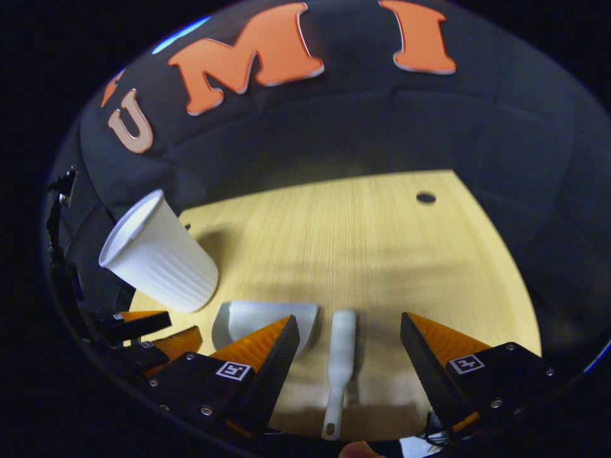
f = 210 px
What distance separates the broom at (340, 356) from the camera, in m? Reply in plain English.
The z-distance from the camera to the broom at (340, 356) is 0.246 m.

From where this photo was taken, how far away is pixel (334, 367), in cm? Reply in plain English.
Pixel (334, 367) appears at a camera distance of 23.4 cm.

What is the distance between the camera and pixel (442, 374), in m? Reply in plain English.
Measured from the camera, pixel (442, 374) is 0.055 m away.

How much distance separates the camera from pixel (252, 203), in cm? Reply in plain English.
The distance from the camera to pixel (252, 203) is 75.4 cm.

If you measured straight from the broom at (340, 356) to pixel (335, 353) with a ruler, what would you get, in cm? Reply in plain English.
The broom at (340, 356) and pixel (335, 353) sit about 1.0 cm from each other.

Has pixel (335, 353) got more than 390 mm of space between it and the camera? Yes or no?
No.

